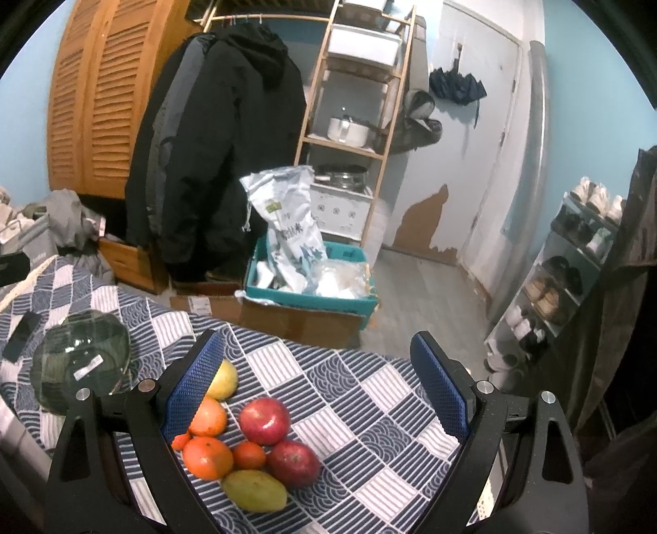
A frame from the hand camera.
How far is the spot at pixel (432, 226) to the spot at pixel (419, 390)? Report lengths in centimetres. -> ~153.4 cm
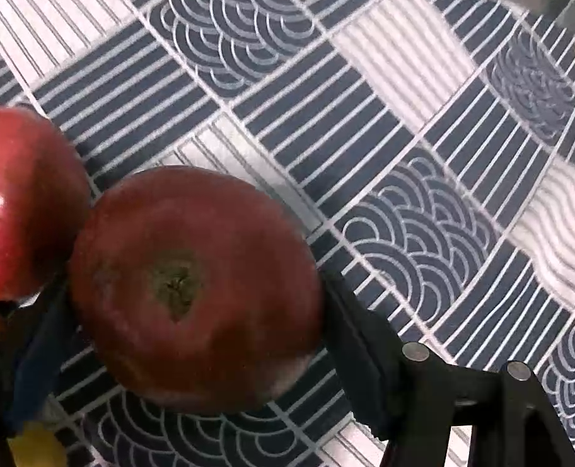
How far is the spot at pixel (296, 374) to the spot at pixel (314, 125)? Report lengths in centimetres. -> ~12.6 cm
